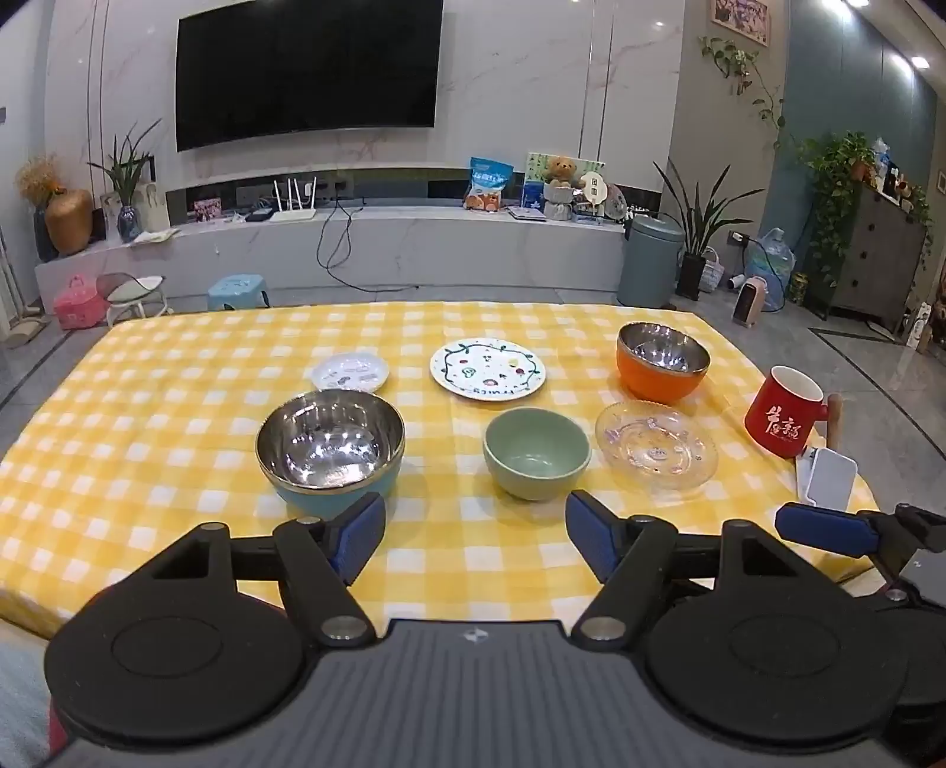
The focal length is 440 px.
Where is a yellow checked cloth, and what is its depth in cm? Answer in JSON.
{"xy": [139, 452], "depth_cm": 40.0}
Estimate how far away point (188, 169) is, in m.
1.621
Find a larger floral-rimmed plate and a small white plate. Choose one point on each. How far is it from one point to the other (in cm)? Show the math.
Larger floral-rimmed plate: pixel (478, 369), depth ≈ 57.6 cm
Small white plate: pixel (362, 371), depth ≈ 55.4 cm
Gap in the image plane ≈ 14.8 cm
Depth gap = 57.6 - 55.4 = 2.2 cm
Total distance = √(gap in the image plane² + depth gap²) = √(14.8² + 2.2²) = 15.0 cm
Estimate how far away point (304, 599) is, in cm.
6.5
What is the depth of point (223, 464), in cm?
40.6
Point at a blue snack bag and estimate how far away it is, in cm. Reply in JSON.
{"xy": [491, 177], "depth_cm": 186.4}
